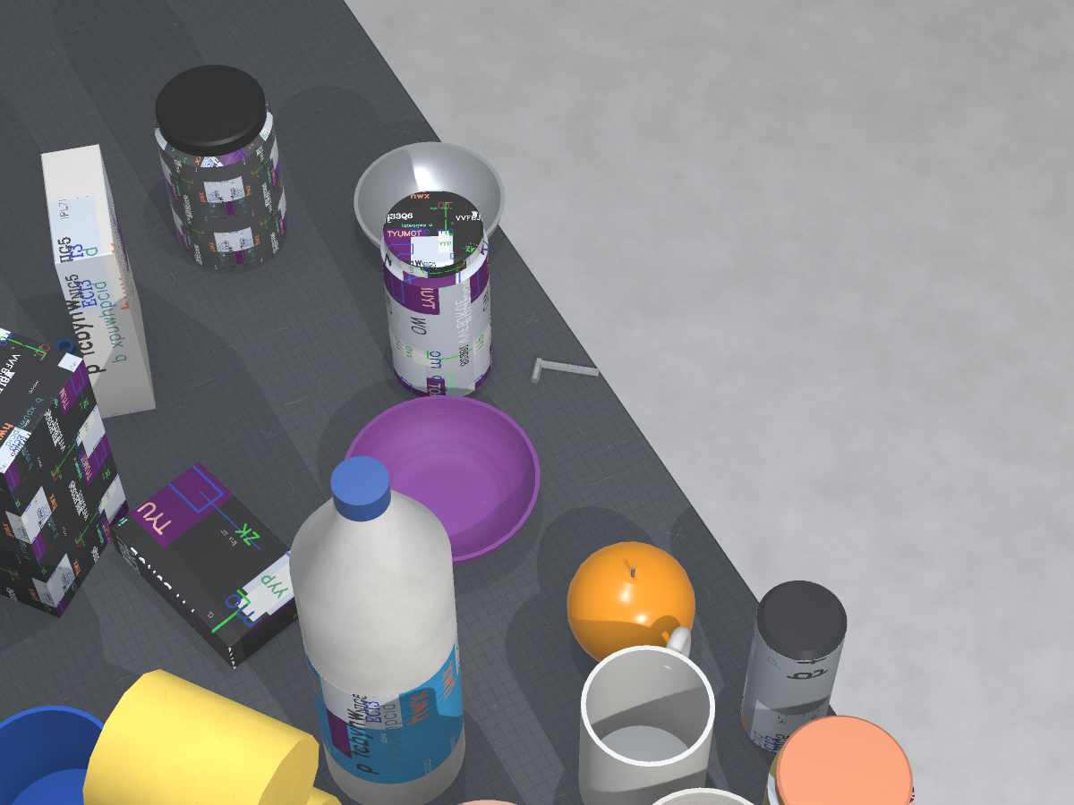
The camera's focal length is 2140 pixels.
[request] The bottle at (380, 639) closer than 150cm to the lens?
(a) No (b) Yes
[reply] b
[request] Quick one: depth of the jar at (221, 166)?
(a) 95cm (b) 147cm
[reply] b
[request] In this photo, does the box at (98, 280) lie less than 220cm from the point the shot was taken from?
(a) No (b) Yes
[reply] b
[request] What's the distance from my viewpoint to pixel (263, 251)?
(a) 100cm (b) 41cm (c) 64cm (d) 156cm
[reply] d
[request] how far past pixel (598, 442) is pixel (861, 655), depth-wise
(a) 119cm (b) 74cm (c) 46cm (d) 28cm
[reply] b
